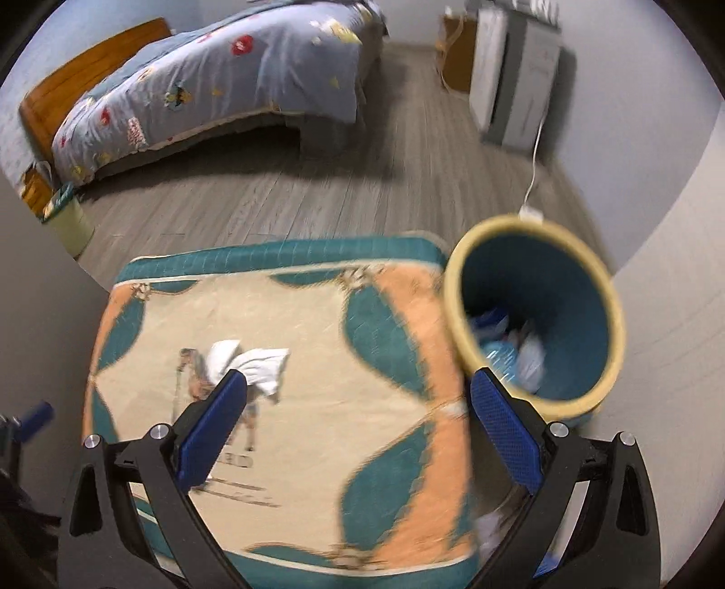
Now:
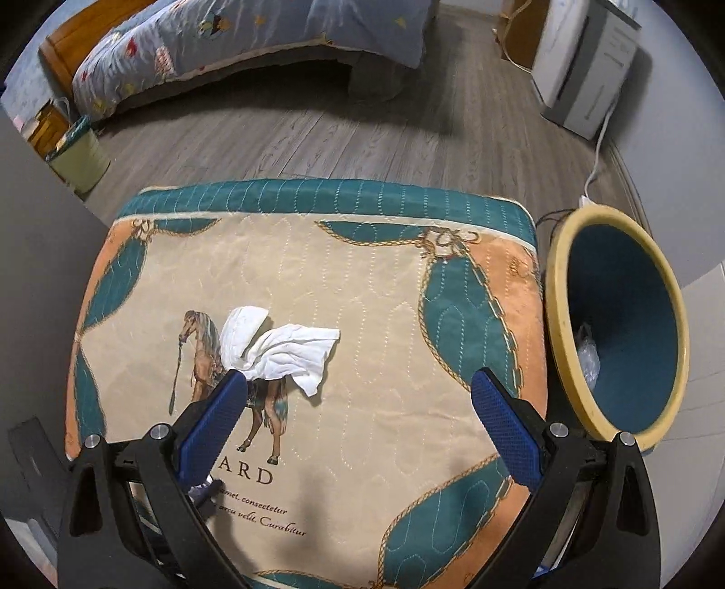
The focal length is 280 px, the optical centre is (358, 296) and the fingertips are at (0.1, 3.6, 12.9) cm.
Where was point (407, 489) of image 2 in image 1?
[346, 460]
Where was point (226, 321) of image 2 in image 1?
[209, 352]
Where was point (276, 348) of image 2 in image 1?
[245, 365]
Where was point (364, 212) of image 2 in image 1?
[299, 264]
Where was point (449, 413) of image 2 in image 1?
[371, 398]
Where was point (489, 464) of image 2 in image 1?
[410, 434]
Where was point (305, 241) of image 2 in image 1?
[260, 290]
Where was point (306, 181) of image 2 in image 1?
[258, 246]
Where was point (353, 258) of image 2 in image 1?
[294, 298]
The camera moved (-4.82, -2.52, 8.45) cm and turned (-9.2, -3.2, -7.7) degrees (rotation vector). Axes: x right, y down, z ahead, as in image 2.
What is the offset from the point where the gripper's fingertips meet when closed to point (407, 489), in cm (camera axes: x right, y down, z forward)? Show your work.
Match in image 1: (346, 460)
Lens distortion: too large to triangulate
Depth ≈ 15.9 cm
Right of the camera ≈ 3.4 cm
Down from the camera ≈ 13.4 cm
Offset = (right, down, depth) − fingertips = (3.4, 13.4, 15.9) − (0.1, 3.6, 12.9) = (3.3, 9.8, 3.0) cm
Between the fingers? no
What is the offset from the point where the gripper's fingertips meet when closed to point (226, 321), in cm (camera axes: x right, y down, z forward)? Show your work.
Match in image 1: (209, 352)
Lens distortion: too large to triangulate
Depth ≈ 20.7 cm
Right of the camera ≈ -10.7 cm
Down from the camera ≈ 2.0 cm
Offset = (right, down, depth) − fingertips = (-10.7, 2.0, 20.7) − (0.1, 3.6, 12.9) = (-10.8, -1.6, 7.8) cm
Between the fingers? no
